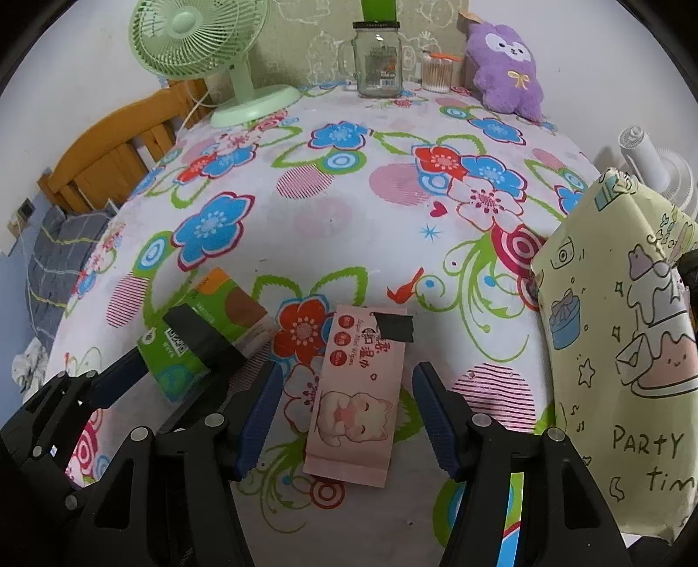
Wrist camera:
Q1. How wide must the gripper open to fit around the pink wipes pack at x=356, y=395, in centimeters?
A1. About 3.9 centimeters.

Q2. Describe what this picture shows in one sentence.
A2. Black robot grippers reach over a table with a colorful floral cloth, where a pink packet lies near a green box, with a green fan, a glass jar and a purple plush toy at the back.

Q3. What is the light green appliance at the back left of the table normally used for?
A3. Blowing air to cool people

